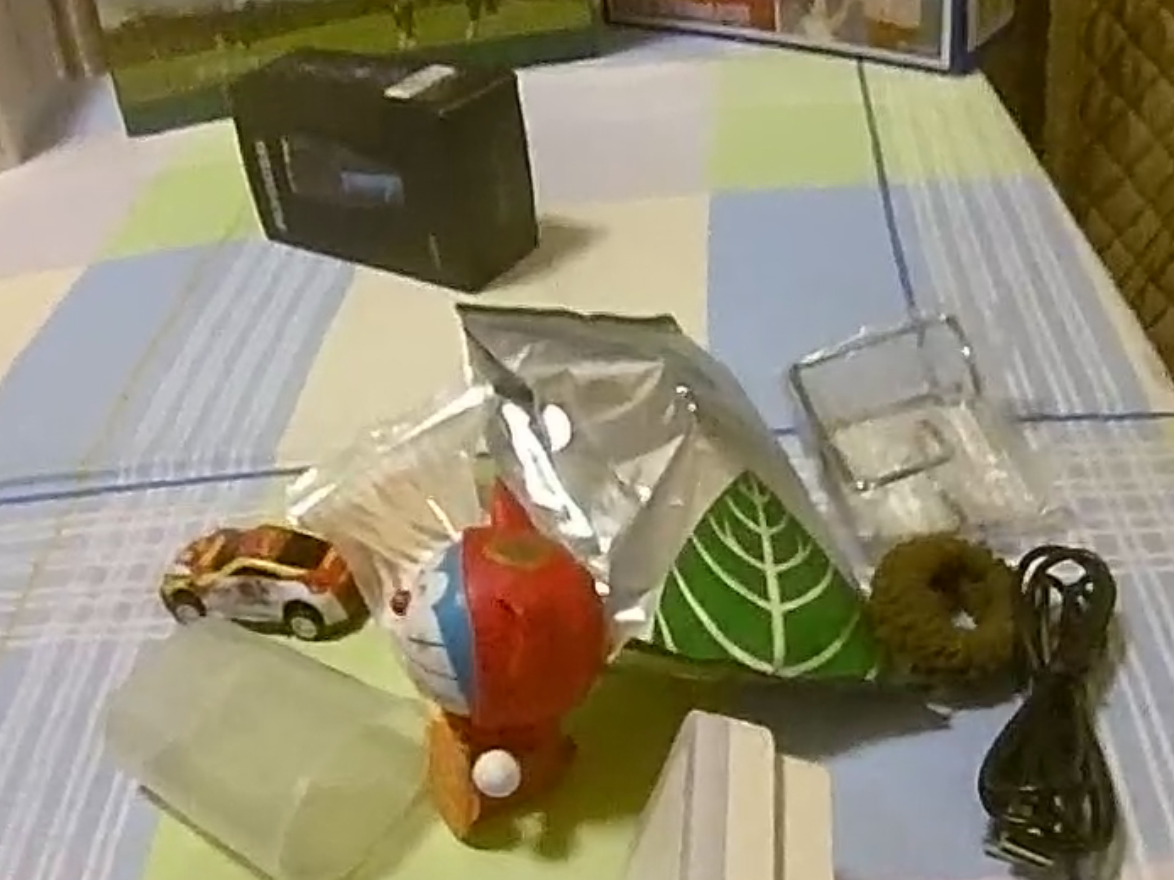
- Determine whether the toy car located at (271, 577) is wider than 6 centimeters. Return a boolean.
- false
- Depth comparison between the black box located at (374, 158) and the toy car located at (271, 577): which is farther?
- the black box
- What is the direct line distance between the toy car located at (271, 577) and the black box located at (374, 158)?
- 199 millimeters
